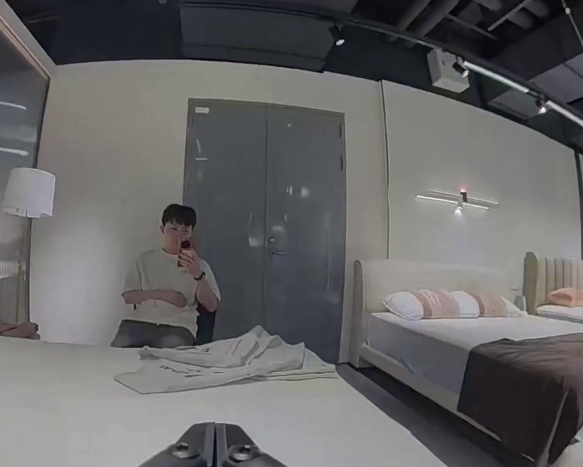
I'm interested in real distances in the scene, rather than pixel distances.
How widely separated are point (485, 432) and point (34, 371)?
186.3 cm

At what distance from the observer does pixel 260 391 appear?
2.782ft

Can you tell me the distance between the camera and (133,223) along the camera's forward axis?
2621 mm

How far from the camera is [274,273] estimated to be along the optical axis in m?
2.916

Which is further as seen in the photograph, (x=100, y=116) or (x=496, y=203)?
(x=496, y=203)

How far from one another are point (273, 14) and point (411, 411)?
9.581 ft

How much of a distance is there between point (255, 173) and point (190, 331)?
1.696 m

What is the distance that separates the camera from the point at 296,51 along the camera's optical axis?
291.7cm

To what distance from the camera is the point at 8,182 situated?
1.744m

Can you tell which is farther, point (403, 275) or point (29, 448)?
point (403, 275)

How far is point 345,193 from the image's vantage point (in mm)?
3149

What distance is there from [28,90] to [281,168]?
2.345 m

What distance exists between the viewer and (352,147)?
3.214 m

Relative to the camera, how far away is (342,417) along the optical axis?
2.350 ft

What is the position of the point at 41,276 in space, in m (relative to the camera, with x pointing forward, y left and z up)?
(2.329, 2.050, -0.314)

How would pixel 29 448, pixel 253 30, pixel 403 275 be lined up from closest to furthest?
pixel 29 448, pixel 253 30, pixel 403 275

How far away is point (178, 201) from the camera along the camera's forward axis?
2751mm

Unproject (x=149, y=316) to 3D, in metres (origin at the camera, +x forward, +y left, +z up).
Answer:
(1.549, 0.688, -0.403)

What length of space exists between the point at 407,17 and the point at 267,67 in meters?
1.568

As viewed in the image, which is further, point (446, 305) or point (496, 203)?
point (496, 203)

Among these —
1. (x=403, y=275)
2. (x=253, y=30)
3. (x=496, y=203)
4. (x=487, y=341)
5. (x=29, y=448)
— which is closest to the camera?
(x=29, y=448)

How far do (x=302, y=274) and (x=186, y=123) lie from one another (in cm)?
165.5

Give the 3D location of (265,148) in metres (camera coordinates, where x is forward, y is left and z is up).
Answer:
(2.998, 0.216, 0.751)
